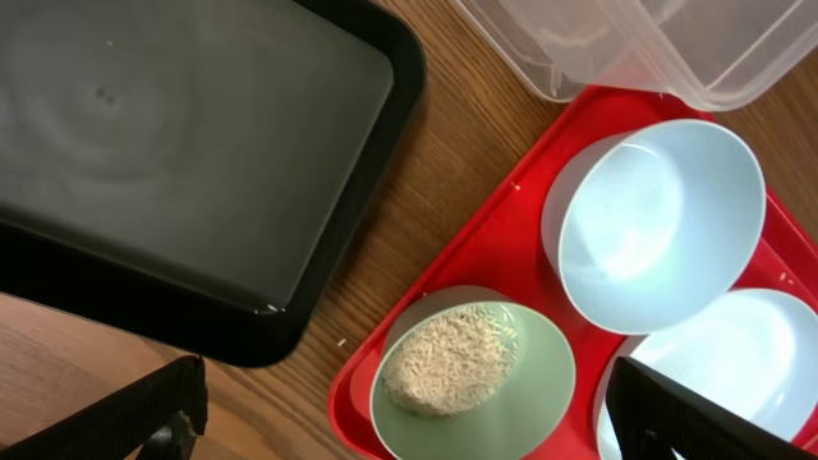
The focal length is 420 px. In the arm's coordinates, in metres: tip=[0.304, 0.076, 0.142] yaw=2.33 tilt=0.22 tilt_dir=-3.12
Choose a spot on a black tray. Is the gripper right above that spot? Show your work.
Black tray: at (81, 275)
Spot straight below the gripper: (369, 212)
Error right in the picture ≈ -0.151 m
Error up in the picture ≈ -0.026 m
Picture right, in the arm's axes = (cos(yaw), sin(yaw)) = (cos(2.33), sin(2.33)) = (-0.688, 0.725)
Picture up, in the arm's axes = (-sin(yaw), cos(yaw)) = (-0.725, -0.688)
Move = error right × picture right + error up × picture up = -0.151 × (-0.688, 0.725) + (-0.026) × (-0.725, -0.688) = (0.123, -0.092) m
Goal = tip + move = (0.304, 0.076) + (0.123, -0.092) = (0.427, -0.016) m
Distance to move = √(0.123² + (-0.092)²) = 0.154 m
Lined up (within 0.02 m)? 0.154 ≥ 0.02, so no
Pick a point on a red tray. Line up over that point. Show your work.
Red tray: at (492, 257)
Spot straight below the gripper: (369, 212)
Error right in the picture ≈ 0.075 m
Error up in the picture ≈ -0.030 m
Picture right, in the arm's axes = (cos(yaw), sin(yaw)) = (cos(2.33), sin(2.33)) = (-0.688, 0.725)
Picture up, in the arm's axes = (-sin(yaw), cos(yaw)) = (-0.725, -0.688)
Move = error right × picture right + error up × picture up = 0.075 × (-0.688, 0.725) + (-0.030) × (-0.725, -0.688) = (-0.030, 0.075) m
Goal = tip + move = (0.304, 0.076) + (-0.030, 0.075) = (0.274, 0.151) m
Distance to move = √((-0.030)² + 0.075²) = 0.081 m
Lined up to begin with (within 0.02 m)? 0.081 ≥ 0.02, so no
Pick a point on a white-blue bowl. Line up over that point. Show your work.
White-blue bowl: at (655, 210)
Spot straight below the gripper: (369, 212)
Error right in the picture ≈ 0.180 m
Error up in the picture ≈ -0.001 m
Picture right, in the arm's axes = (cos(yaw), sin(yaw)) = (cos(2.33), sin(2.33)) = (-0.688, 0.725)
Picture up, in the arm's axes = (-sin(yaw), cos(yaw)) = (-0.725, -0.688)
Move = error right × picture right + error up × picture up = 0.180 × (-0.688, 0.725) + (-0.001) × (-0.725, -0.688) = (-0.123, 0.131) m
Goal = tip + move = (0.304, 0.076) + (-0.123, 0.131) = (0.181, 0.207) m
Distance to move = √((-0.123)² + 0.131²) = 0.180 m
Lined up to begin with (within 0.02 m)? 0.180 ≥ 0.02, so no
